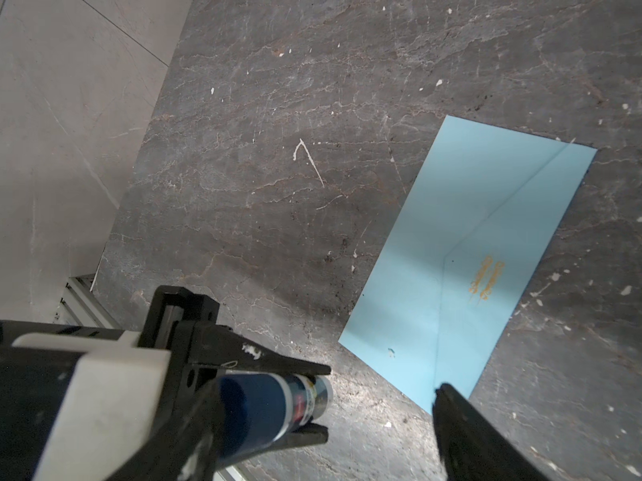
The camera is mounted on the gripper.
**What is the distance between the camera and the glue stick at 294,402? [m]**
The glue stick at 294,402 sits about 0.123 metres away.

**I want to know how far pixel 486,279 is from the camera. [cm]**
Depth: 20.7 centimetres.

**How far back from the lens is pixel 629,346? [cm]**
16.5 centimetres or so.

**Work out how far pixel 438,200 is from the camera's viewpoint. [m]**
The depth is 0.233 metres.

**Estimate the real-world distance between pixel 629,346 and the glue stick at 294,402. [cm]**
Close to 21.3 centimetres.

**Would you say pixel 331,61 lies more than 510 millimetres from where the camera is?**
No

